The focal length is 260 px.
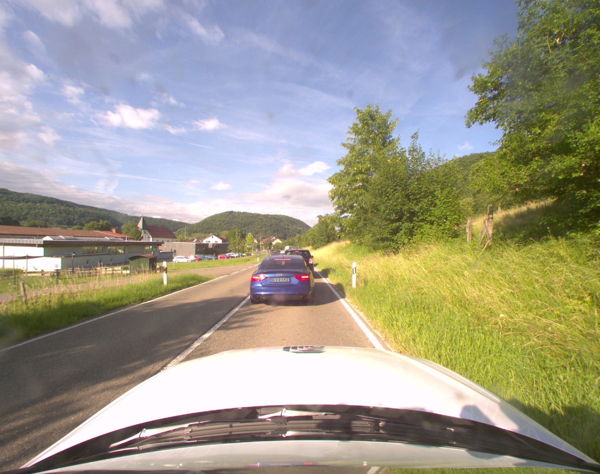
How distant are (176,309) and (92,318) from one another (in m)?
1.74

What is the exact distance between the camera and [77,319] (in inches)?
220

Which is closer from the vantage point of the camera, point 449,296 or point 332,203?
point 449,296

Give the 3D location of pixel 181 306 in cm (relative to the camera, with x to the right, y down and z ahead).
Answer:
(-319, 186, 683)

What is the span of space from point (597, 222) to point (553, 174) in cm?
164

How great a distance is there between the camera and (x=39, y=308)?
5.62 metres

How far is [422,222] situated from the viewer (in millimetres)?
18278

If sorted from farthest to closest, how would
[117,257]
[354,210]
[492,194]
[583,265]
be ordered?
[117,257]
[354,210]
[492,194]
[583,265]

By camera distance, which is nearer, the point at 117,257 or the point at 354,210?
the point at 354,210

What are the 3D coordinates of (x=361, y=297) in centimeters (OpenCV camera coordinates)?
(179, 174, 735)

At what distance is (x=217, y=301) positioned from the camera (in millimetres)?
7632

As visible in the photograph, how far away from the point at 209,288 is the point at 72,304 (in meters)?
4.56

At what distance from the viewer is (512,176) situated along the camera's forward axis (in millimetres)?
6575

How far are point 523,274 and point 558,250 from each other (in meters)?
1.44

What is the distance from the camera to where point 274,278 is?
22.3ft

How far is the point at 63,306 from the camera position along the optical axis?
6.05 meters

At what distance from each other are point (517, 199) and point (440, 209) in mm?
6699

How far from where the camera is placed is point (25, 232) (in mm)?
56741

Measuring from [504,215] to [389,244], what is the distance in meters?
7.03

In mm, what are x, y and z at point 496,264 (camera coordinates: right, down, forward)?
(5347, 745, 6934)

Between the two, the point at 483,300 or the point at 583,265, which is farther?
the point at 583,265

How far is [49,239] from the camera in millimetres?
48611

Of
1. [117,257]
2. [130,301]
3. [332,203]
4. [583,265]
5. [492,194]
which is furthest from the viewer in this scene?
[117,257]
